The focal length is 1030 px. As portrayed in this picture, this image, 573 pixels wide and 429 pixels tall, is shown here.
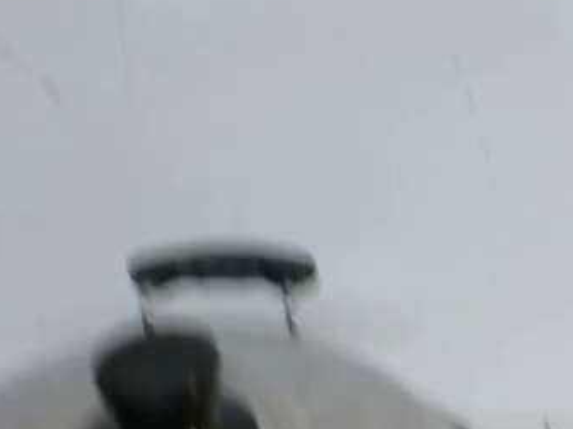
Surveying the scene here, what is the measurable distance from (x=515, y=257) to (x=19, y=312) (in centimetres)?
27.3

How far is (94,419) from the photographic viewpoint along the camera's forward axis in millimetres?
312

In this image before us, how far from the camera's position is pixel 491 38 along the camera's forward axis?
0.502 m

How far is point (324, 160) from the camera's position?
535 mm

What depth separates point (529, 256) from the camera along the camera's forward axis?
54.3 centimetres

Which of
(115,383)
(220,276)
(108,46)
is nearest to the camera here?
(115,383)

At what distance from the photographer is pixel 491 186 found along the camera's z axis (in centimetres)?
53.6

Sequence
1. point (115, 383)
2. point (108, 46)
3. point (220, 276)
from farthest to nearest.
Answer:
point (108, 46), point (220, 276), point (115, 383)

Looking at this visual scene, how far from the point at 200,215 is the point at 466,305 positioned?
0.152m

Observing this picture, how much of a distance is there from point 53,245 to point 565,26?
0.288 m

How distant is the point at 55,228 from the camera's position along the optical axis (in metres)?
0.560

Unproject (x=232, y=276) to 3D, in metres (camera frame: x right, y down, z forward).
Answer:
(-0.023, 0.027, 0.450)

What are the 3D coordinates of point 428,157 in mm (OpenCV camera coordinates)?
(74, -30, 533)

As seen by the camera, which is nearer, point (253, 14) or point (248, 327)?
point (253, 14)

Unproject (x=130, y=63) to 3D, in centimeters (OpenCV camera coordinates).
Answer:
(-7.5, -7.3, 51.8)

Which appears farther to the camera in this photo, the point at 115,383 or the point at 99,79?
the point at 99,79

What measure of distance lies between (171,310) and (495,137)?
0.667 feet

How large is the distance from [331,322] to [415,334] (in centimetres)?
4.7

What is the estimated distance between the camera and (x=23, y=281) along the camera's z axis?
57.6 centimetres

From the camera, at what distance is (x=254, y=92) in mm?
521

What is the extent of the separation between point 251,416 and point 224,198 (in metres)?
0.245

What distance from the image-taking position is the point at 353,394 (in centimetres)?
33.4

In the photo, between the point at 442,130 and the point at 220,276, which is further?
the point at 442,130
